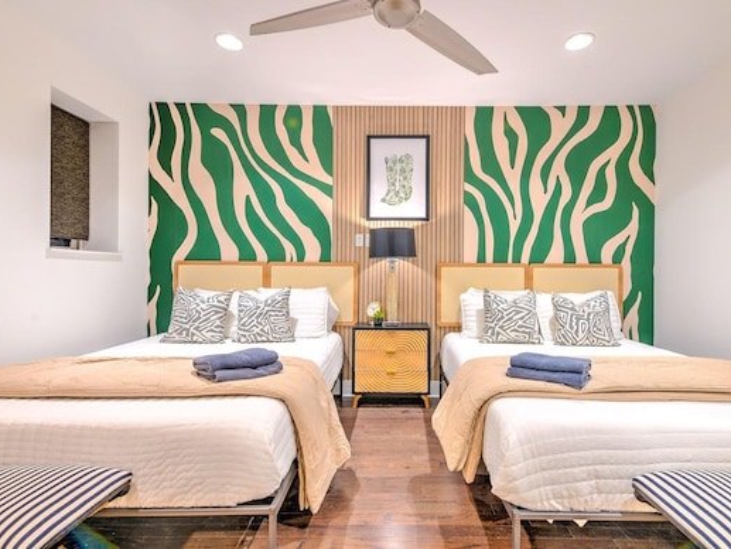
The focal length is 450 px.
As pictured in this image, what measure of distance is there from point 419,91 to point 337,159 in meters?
0.91

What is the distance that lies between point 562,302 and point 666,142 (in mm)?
1757

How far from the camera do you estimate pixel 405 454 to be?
8.84ft

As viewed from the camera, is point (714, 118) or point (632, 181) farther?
point (632, 181)

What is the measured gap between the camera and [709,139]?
3102 millimetres

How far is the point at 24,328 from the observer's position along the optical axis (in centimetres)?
273

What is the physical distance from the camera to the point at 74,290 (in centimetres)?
313

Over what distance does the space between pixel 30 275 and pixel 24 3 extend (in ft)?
4.93

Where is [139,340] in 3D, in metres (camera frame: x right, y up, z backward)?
(-1.81, -0.53, -3.72)

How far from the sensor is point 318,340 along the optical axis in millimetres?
3374

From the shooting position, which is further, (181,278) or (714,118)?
(181,278)

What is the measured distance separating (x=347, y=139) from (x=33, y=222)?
234 centimetres

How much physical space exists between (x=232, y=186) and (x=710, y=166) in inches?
150

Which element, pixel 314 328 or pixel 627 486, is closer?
pixel 627 486

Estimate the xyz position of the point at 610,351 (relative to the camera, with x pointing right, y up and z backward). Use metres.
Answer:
(1.65, -0.52, -2.91)

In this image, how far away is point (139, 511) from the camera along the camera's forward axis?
5.30 feet

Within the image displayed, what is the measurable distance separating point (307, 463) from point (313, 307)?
5.88 feet

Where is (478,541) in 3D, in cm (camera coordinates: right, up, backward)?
(47, -111, -183)

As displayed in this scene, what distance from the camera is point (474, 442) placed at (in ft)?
6.29

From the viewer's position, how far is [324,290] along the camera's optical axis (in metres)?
3.72

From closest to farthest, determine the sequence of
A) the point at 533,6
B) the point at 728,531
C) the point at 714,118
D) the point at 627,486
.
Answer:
the point at 728,531
the point at 627,486
the point at 533,6
the point at 714,118

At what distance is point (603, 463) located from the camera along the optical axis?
59.9 inches

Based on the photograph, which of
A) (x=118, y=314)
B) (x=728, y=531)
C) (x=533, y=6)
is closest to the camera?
(x=728, y=531)
